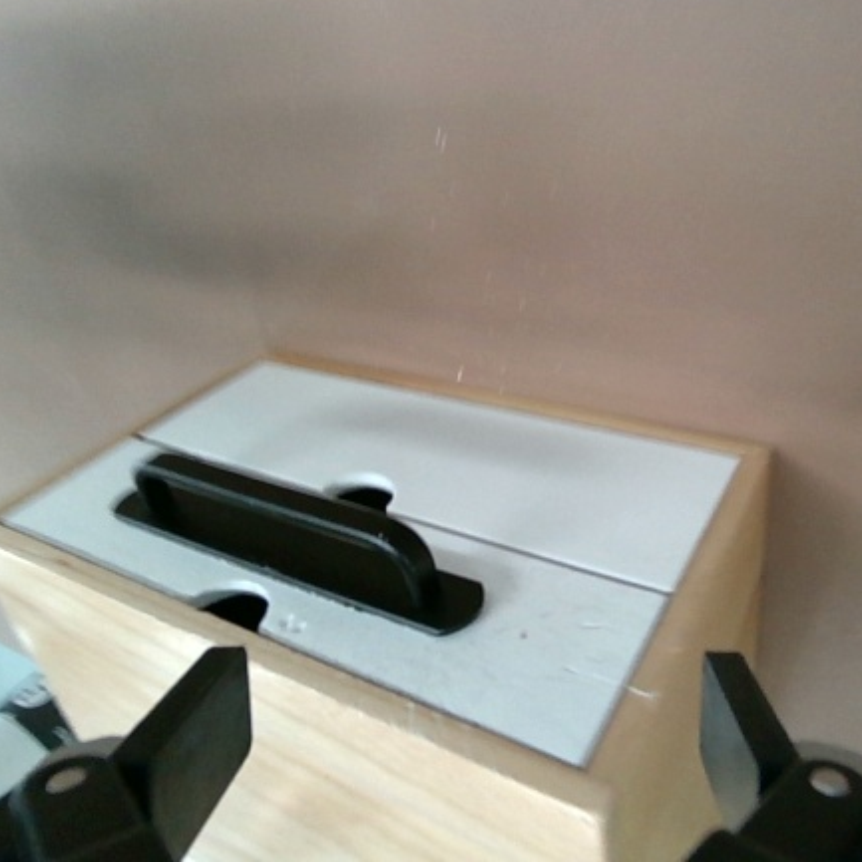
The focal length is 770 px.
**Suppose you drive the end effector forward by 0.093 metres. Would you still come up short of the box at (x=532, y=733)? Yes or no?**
no

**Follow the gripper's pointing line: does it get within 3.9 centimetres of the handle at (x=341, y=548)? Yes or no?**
no

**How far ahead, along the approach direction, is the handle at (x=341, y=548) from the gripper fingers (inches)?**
roughly 5.1 inches

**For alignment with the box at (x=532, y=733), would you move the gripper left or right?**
right

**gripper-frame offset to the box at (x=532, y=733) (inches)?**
right: 0.4 inches, down: 2.2 inches and forward: 2.7 inches

